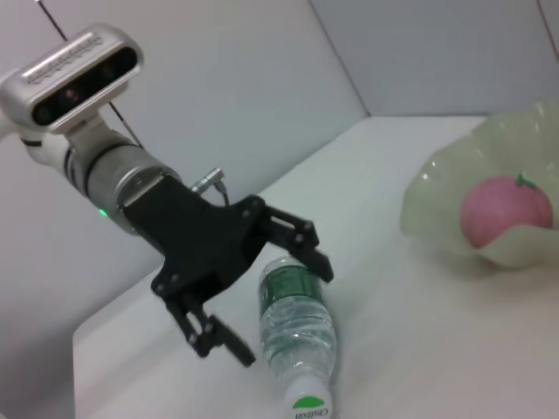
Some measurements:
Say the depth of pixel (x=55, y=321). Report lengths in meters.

I'd say 0.841m.

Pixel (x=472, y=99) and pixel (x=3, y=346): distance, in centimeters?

~76.5cm

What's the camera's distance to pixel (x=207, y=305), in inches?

24.8in, roughly.

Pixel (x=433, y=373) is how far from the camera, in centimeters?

Around 35.9cm.

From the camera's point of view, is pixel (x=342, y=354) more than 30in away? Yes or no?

No.

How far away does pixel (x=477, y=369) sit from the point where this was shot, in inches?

That's 13.5in.

